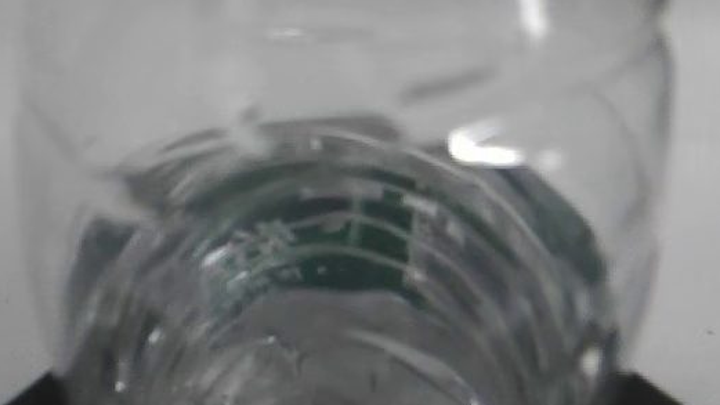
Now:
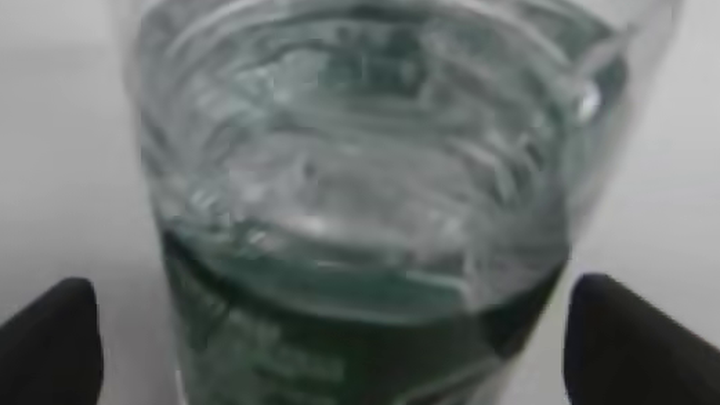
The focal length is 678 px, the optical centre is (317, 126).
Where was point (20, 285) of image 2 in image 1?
out of view
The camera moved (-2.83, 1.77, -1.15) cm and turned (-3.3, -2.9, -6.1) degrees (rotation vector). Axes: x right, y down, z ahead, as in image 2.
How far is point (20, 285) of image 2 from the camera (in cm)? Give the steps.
In image 1: out of view, so can't triangulate
Depth ≈ 16.4 cm
